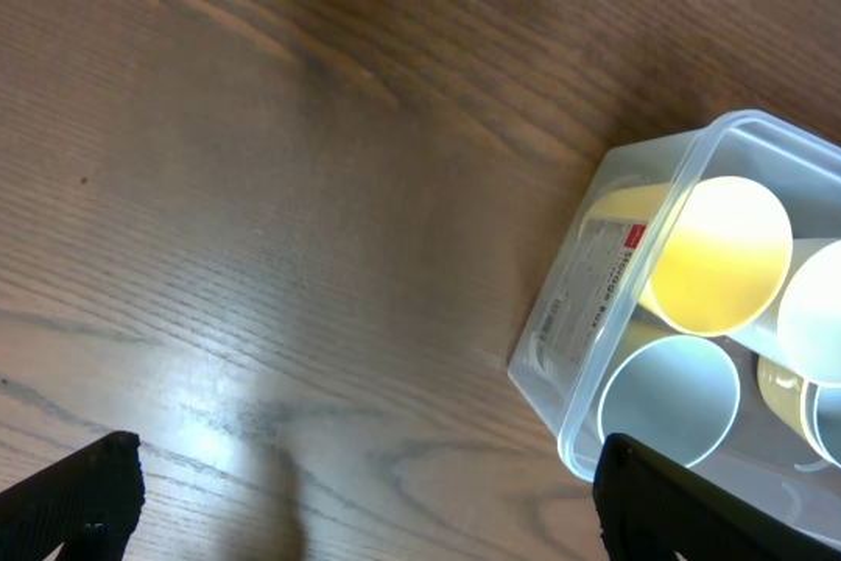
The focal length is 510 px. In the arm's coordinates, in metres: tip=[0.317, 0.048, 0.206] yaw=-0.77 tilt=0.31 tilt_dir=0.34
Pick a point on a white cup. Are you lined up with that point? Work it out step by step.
White cup: at (802, 334)
Going straight down, the gripper lands at: (310, 273)
Error right in the image ≈ 0.243 m
Error up in the image ≈ -0.019 m
Image right, in the arm's axes = (cos(yaw), sin(yaw)) = (cos(-0.77), sin(-0.77)) = (0.718, -0.696)
Image up, in the arm's axes = (-sin(yaw), cos(yaw)) = (0.696, 0.718)
Move = error right × image right + error up × image up = 0.243 × (0.718, -0.696) + (-0.019) × (0.696, 0.718) = (0.161, -0.183) m
Goal = tip + move = (0.317, 0.048) + (0.161, -0.183) = (0.478, -0.135) m
Distance to move = √(0.161² + (-0.183)²) = 0.244 m
Lined up (within 0.02 m)? 0.244 ≥ 0.02, so no
